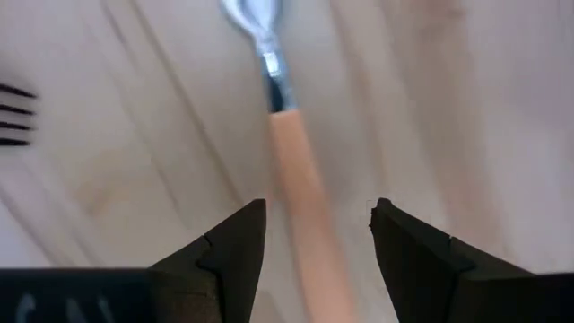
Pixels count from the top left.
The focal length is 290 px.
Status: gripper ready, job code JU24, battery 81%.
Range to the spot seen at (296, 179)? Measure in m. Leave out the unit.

0.118

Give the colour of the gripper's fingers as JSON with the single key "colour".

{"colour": "black"}

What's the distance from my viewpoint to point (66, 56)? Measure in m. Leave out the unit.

0.094

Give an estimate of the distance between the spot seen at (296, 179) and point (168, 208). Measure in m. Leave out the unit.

0.051

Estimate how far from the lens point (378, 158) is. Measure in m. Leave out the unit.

0.123

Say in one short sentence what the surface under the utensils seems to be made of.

The surface seems to be made of pale wood planks.

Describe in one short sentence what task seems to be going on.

The gripper seems to be lining up to pick up a utensil from the surface.

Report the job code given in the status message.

JU24

